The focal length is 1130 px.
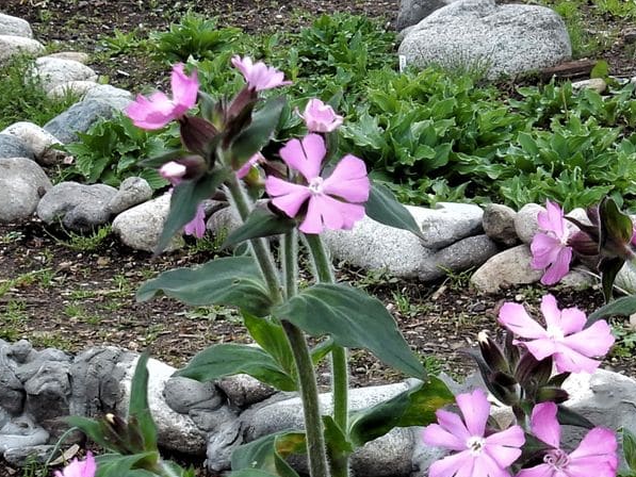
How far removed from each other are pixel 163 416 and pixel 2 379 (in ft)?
1.64

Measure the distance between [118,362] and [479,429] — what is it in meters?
2.21

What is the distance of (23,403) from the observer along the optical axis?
3.25 metres

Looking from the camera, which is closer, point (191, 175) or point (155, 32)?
point (191, 175)

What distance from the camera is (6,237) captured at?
14.4 feet

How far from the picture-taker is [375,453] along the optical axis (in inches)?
116

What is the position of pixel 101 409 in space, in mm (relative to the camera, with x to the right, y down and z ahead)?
(-604, 478, 3145)

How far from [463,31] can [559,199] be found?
1.90 m

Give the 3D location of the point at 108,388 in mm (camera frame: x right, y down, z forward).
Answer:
(-591, 422, 3174)

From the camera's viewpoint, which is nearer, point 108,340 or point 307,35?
point 108,340

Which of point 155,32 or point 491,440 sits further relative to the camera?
point 155,32

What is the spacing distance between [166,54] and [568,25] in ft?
7.35

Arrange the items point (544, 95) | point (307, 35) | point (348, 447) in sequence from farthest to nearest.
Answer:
point (307, 35) > point (544, 95) > point (348, 447)

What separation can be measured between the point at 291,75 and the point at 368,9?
6.18 ft

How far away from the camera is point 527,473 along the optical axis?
109 centimetres

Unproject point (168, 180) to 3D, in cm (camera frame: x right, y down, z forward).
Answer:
(-15, -6, 116)

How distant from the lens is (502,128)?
15.3 ft

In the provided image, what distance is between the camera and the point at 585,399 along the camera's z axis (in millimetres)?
2970

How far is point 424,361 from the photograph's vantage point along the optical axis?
126 inches

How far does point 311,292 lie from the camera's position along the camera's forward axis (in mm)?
1184

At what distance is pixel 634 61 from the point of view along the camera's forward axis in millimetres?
5803

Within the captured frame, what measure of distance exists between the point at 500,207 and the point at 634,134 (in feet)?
2.96

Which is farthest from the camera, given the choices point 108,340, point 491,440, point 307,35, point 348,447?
point 307,35
